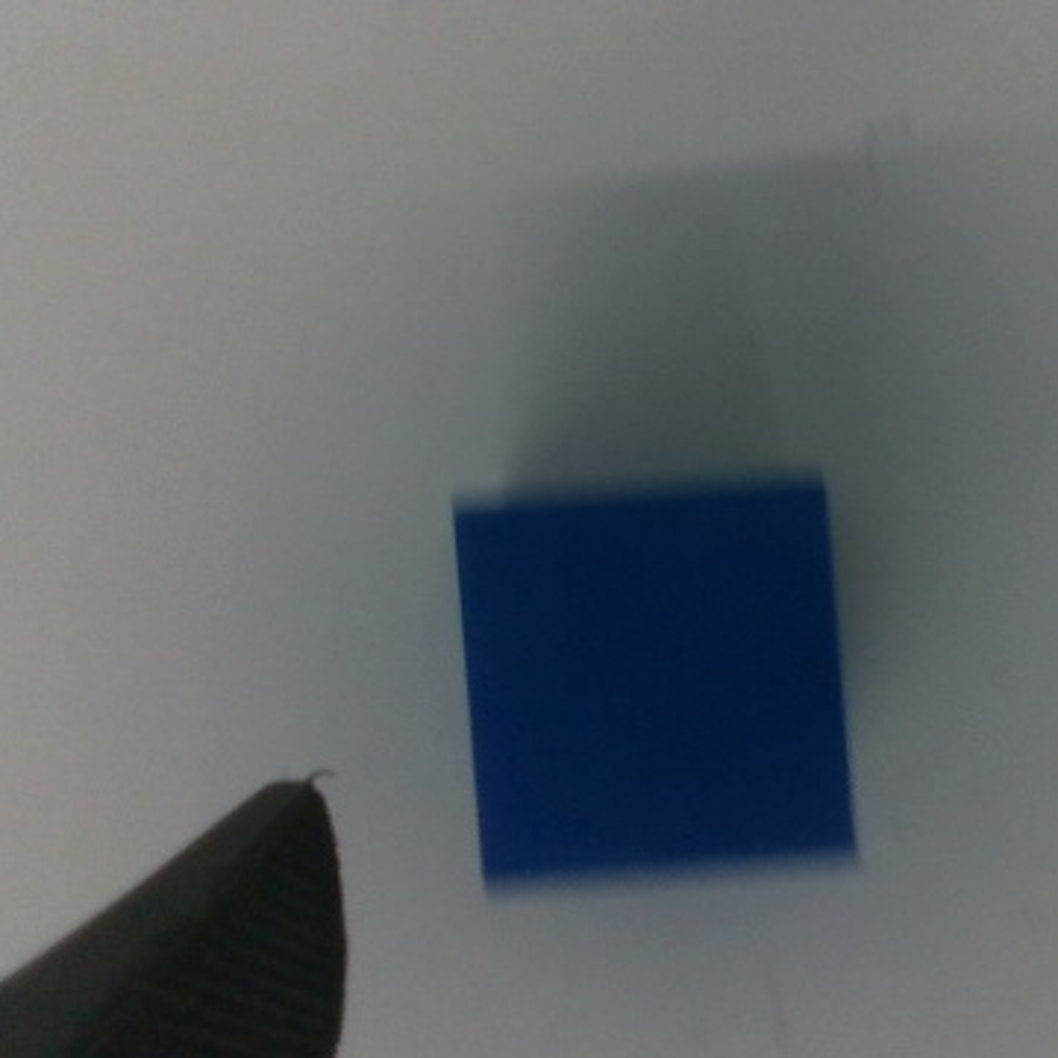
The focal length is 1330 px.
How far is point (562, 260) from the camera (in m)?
0.224
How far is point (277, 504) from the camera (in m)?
0.223
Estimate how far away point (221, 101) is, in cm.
22.2
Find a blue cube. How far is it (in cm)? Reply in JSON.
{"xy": [653, 683], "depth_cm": 18.2}
